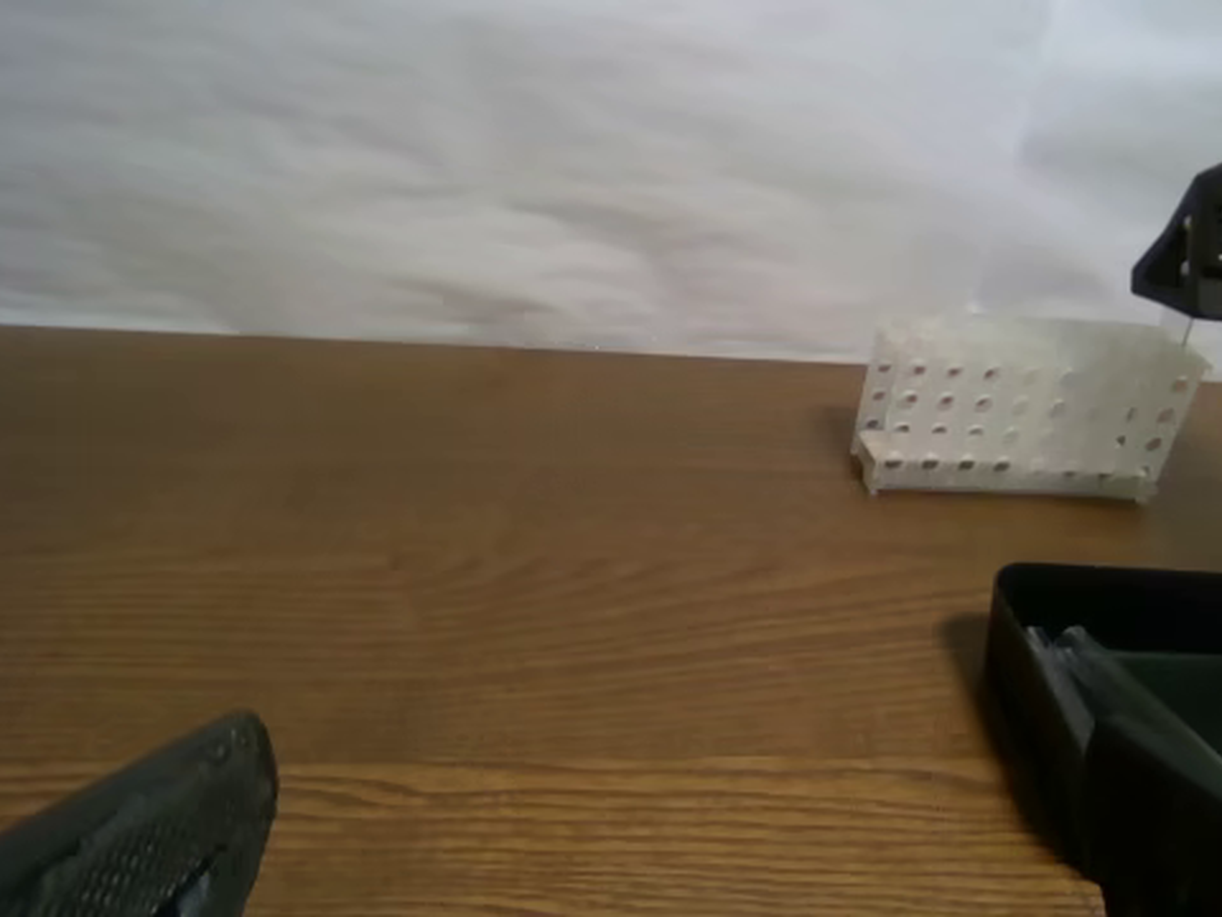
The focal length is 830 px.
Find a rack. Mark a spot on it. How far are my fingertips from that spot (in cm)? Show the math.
Where the fingertips would meet: at (671, 766), depth ~ 9.6 cm
Rack: at (1034, 408), depth ~ 46.8 cm
Ahead = object depth - fingertip depth = 46.8 - 9.6 = 37.2 cm
Right of the fingertips ~ 20.8 cm
Down from the fingertips ~ -6.5 cm
Total distance = sqrt(ahead**2 + right**2 + down**2) = sqrt(37.2**2 + 20.8**2 + (-6.5)**2) = 43.1 cm
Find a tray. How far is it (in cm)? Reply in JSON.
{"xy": [1067, 625], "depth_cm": 37.0}
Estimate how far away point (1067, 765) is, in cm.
28.9
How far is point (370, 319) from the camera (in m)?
0.616
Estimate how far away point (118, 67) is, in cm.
52.8
